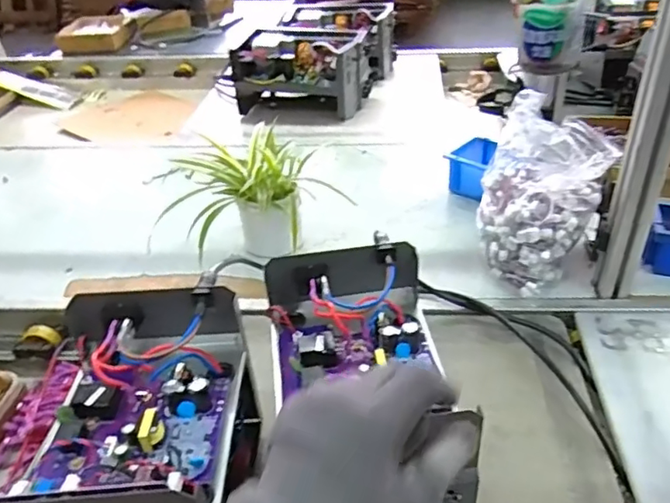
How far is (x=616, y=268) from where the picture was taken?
70.8 cm

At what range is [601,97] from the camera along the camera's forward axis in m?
1.267

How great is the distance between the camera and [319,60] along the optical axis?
131.3 centimetres

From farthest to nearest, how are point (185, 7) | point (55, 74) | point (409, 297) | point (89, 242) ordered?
point (185, 7)
point (55, 74)
point (89, 242)
point (409, 297)

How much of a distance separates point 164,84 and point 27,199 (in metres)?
0.715

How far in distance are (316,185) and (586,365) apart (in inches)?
17.70

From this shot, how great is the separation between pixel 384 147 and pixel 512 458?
30.04 inches

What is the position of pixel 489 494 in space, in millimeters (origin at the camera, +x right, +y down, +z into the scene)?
(153, 240, 550)

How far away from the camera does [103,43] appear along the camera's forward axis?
6.035 feet

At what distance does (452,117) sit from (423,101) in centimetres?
9.5

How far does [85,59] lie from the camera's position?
72.07 inches

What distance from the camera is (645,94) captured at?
590 millimetres

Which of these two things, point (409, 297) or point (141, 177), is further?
point (141, 177)

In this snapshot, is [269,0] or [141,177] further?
[269,0]

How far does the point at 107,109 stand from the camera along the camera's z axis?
65.28 inches

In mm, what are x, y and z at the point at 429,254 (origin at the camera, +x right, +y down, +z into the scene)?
(145, 5, 855)

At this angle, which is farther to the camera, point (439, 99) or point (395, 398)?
point (439, 99)

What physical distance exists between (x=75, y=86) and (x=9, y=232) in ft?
2.901

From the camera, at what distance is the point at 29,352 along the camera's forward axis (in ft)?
2.641

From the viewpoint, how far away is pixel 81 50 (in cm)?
184.4

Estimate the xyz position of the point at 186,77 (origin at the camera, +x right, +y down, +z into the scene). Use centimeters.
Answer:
(-43.4, -51.4, 171.9)

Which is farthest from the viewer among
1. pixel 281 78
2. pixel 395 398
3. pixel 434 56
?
pixel 434 56

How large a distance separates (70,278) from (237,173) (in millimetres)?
295
